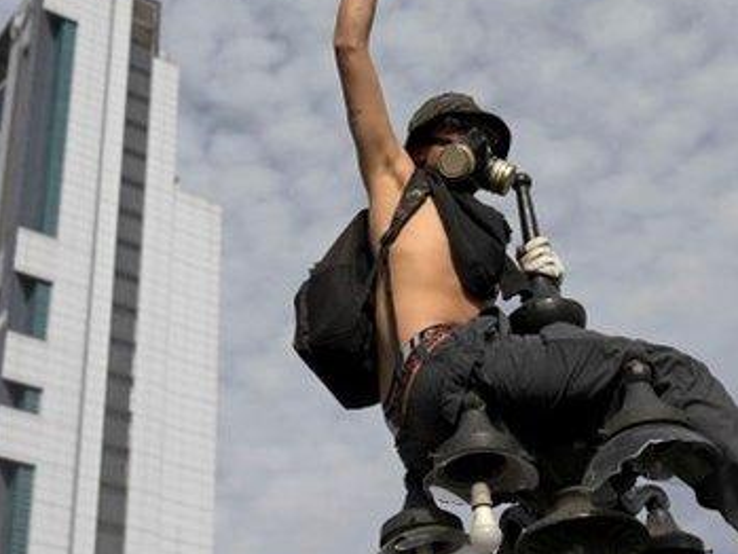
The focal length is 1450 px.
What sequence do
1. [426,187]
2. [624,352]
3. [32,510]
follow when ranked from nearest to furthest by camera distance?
[624,352], [426,187], [32,510]

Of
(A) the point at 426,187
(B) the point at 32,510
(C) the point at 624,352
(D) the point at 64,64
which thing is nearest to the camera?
(C) the point at 624,352

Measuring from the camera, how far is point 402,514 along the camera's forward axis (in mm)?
4852

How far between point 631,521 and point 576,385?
0.47 metres

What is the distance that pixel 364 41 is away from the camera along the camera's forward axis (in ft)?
18.9

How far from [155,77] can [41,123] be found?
7294 mm

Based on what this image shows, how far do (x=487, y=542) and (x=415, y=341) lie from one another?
93 centimetres

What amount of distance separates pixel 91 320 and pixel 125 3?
731 inches

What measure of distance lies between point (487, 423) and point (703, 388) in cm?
73

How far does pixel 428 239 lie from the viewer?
5.50 m

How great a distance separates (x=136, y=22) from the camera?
7671 cm

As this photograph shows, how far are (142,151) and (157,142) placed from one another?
102 cm

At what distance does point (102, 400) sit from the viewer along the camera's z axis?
65.1 metres

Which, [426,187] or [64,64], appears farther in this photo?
[64,64]

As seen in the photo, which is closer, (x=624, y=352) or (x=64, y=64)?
(x=624, y=352)

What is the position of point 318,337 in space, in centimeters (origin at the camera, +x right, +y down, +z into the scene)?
(-19, 23, 550)

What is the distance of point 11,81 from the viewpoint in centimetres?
7715

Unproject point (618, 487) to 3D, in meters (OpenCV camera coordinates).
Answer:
(0.81, 0.68, 4.68)

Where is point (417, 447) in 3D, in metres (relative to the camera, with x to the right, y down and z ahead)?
(0.16, 0.57, 4.89)

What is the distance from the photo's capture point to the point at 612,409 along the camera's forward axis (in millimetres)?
4756

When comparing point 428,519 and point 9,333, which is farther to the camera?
point 9,333

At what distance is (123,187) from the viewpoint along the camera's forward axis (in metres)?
71.8

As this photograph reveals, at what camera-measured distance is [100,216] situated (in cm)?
6919
